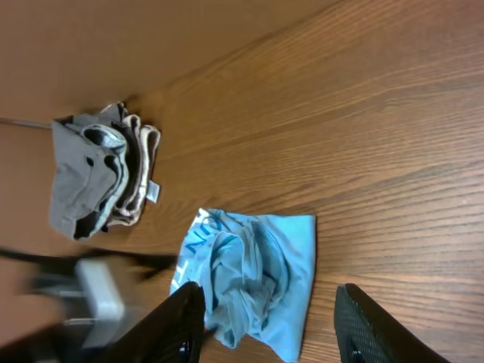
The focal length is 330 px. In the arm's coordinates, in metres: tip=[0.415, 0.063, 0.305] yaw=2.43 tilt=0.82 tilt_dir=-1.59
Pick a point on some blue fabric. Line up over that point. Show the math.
Blue fabric: at (247, 255)
Where the gripper would land: (435, 254)
Offset right in the picture ≈ -0.210 m
Offset up in the picture ≈ -0.005 m
Picture right, in the arm's axes = (cos(yaw), sin(yaw)) = (cos(2.43), sin(2.43)) = (-0.757, 0.653)
Picture up, in the arm's axes = (-sin(yaw), cos(yaw)) = (-0.653, -0.757)
Move = offset right × picture right + offset up × picture up = -0.210 × (-0.757, 0.653) + (-0.005) × (-0.653, -0.757) = (0.162, -0.133) m
Goal = tip + move = (0.415, 0.063) + (0.162, -0.133) = (0.577, -0.070) m
Length of the move = √(0.162² + (-0.133)²) = 0.210 m
Lined up before moving (within 0.02 m)? 0.210 ≥ 0.02, so no
